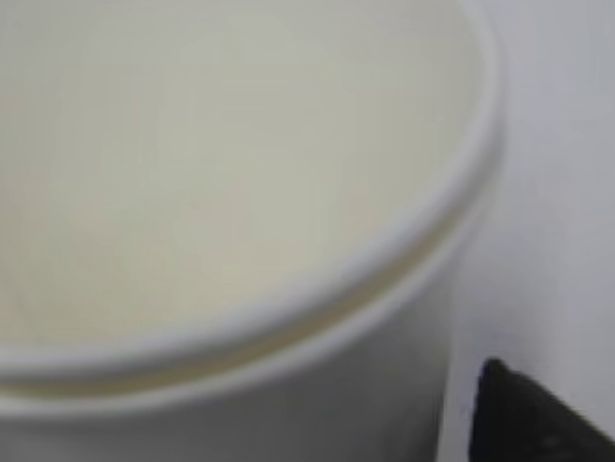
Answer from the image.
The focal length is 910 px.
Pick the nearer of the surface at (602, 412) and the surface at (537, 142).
the surface at (602, 412)
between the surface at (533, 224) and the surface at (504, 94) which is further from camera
the surface at (504, 94)
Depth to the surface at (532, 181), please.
20.2 cm
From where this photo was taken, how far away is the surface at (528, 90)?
22.8 cm
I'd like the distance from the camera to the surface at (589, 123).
21.5 cm
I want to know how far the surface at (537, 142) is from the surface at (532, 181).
1.4 cm
